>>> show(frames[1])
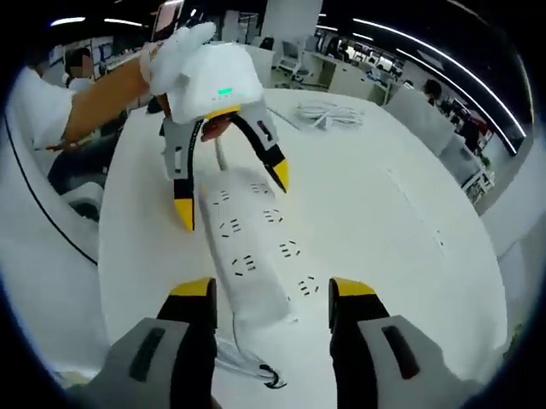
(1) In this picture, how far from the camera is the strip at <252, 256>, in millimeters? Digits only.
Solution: 186
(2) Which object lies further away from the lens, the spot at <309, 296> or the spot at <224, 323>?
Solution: spot at <309, 296>
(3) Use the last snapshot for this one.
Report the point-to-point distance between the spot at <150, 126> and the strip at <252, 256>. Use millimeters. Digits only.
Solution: 397
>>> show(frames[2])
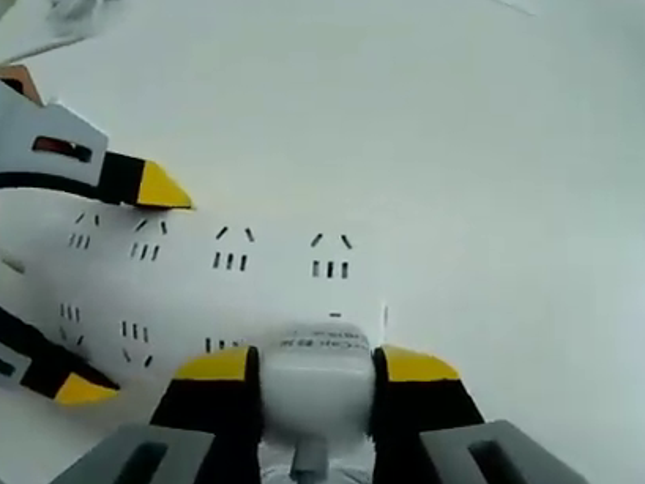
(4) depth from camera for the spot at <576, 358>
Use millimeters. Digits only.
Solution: 162
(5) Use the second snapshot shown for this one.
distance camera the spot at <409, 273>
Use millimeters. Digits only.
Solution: 174
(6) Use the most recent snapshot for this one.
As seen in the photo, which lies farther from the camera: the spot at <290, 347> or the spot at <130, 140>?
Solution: spot at <130, 140>
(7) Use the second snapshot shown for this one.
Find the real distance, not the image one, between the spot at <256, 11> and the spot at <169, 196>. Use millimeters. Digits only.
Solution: 177
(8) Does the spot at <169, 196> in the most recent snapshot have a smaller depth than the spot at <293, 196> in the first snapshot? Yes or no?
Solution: Yes
